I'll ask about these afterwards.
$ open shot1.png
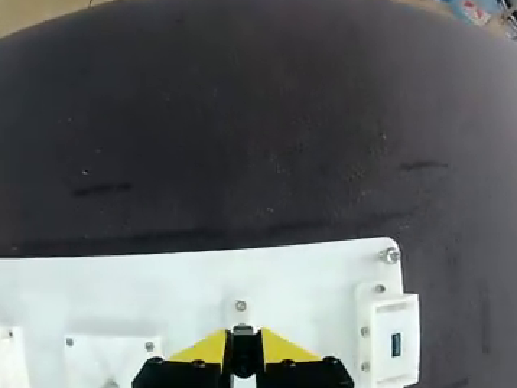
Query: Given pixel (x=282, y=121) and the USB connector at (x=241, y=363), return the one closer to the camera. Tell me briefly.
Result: That's the USB connector at (x=241, y=363).
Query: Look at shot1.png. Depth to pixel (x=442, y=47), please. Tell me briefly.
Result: It's roughly 22.1 cm from the lens.
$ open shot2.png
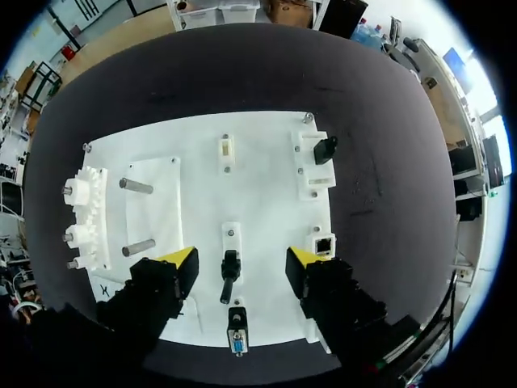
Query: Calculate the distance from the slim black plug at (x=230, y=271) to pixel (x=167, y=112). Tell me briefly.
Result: 17.7 cm
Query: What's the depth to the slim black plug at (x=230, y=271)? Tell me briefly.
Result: The slim black plug at (x=230, y=271) sits about 10.6 cm away.
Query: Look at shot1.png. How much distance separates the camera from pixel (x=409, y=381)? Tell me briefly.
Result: Around 12.5 cm.
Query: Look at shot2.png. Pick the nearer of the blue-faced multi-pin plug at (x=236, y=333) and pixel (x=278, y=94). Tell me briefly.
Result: It's the blue-faced multi-pin plug at (x=236, y=333).
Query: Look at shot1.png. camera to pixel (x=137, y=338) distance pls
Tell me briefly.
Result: About 13.7 cm.
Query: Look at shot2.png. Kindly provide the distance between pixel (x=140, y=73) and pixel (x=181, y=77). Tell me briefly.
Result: 8.1 cm or so.
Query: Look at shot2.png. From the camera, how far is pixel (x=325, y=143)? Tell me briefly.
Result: Looks like 11.1 cm.
